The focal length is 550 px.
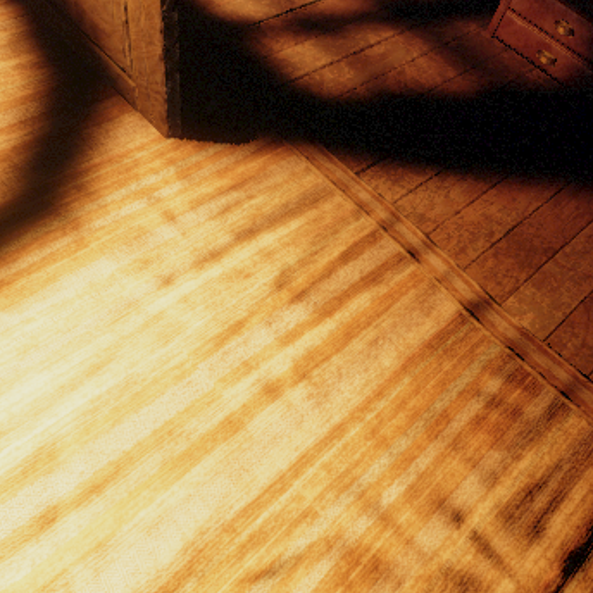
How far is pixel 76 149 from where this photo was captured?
264 centimetres

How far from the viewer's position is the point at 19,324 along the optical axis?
2.10 m

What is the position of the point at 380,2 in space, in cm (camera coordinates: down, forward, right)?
(-200, 386, 58)

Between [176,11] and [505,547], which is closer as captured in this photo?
[505,547]

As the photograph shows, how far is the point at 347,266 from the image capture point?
8.23ft

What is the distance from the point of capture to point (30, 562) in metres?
1.67

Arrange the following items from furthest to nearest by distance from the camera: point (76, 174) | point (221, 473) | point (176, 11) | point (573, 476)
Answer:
point (76, 174)
point (176, 11)
point (573, 476)
point (221, 473)

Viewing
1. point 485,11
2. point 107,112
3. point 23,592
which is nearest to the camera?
point 23,592

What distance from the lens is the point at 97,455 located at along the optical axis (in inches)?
73.8

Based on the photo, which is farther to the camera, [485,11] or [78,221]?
[485,11]

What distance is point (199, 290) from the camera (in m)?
2.31

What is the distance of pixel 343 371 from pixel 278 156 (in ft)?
3.98

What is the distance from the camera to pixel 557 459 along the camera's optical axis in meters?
2.16

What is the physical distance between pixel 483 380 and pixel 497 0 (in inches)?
126

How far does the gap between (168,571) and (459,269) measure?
5.90ft

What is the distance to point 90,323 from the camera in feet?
7.05

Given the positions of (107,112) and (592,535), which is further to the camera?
(107,112)

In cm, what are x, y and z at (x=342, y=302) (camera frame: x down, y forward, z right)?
(3, 239, 20)

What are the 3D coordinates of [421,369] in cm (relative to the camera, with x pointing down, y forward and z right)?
(31, 227, 52)

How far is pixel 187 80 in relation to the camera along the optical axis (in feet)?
9.94

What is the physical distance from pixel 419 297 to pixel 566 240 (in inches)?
39.4

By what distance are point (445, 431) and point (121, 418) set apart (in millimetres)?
1227

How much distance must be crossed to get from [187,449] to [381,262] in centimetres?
122
